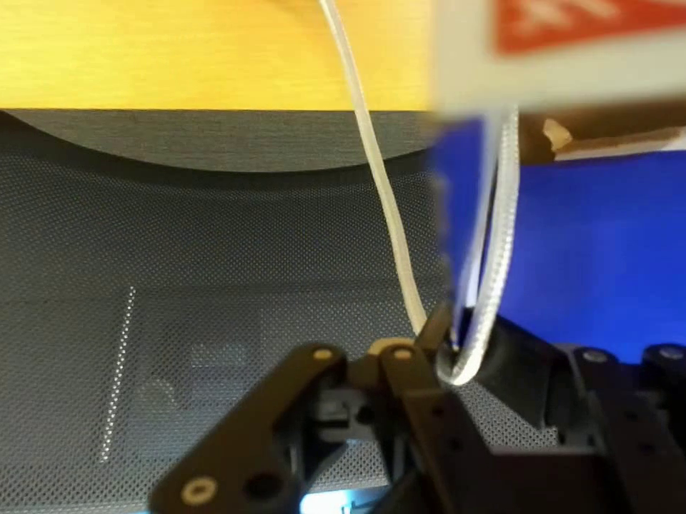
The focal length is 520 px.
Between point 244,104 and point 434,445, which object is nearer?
point 434,445

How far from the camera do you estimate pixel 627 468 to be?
7.9 centimetres

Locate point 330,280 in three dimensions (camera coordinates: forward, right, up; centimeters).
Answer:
(42.6, -1.0, -1.9)

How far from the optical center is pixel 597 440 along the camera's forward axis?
0.089 meters

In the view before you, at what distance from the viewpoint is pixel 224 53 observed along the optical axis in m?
0.296

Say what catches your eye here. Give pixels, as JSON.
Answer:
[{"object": "white rope", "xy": [501, 228]}]

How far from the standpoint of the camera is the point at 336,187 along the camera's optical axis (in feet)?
1.575

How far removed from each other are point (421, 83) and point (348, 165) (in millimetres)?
176

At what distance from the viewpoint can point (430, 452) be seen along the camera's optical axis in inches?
3.38

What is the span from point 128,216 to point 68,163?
0.061 metres

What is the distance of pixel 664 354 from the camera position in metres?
0.120

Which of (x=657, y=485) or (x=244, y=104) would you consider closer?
(x=657, y=485)

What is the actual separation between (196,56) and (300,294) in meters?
0.194

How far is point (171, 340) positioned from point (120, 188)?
5.61 inches

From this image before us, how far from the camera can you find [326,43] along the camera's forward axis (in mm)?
297

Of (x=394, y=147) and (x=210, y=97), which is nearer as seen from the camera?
(x=210, y=97)

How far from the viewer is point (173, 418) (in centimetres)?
36.4

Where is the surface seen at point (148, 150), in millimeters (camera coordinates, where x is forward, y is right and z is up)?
(453, -165, 90)
